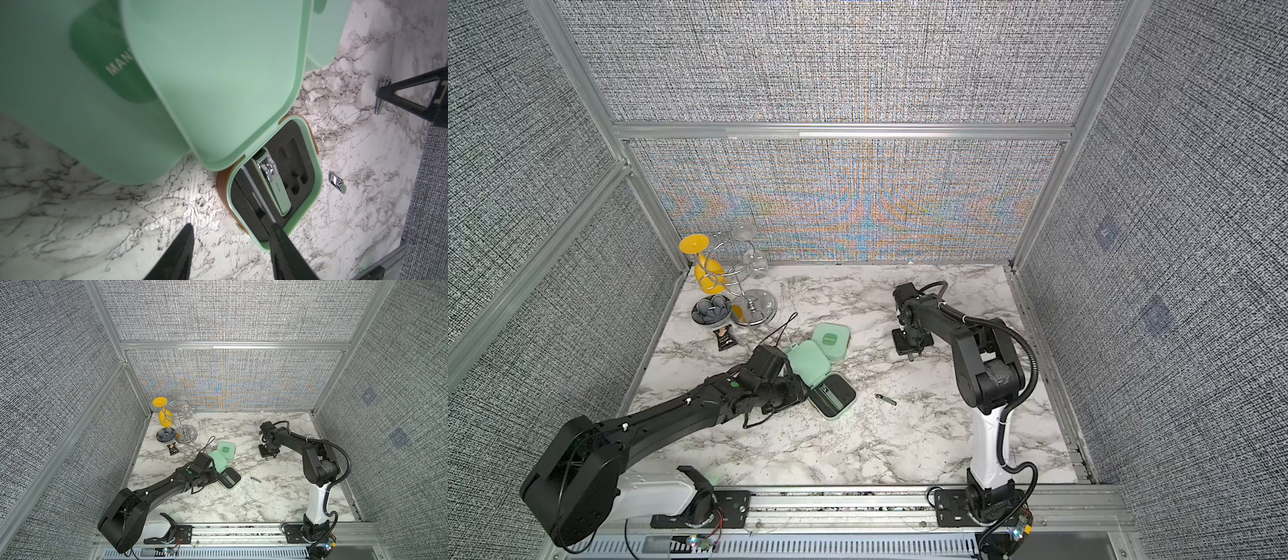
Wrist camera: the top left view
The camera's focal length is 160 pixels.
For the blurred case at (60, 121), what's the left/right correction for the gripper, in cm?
Best guess: 7.0 centimeters to the left.
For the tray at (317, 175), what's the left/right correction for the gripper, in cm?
Best guess: 10.2 centimeters to the right.
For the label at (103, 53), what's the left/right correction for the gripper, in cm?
Best guess: 5.4 centimeters to the left.
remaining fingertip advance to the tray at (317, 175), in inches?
3.2 inches from the fingertips.
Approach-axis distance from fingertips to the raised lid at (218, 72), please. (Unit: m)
Estimated 0.017 meters.
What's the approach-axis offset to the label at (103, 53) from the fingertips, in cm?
Around 1.5 centimeters forward.
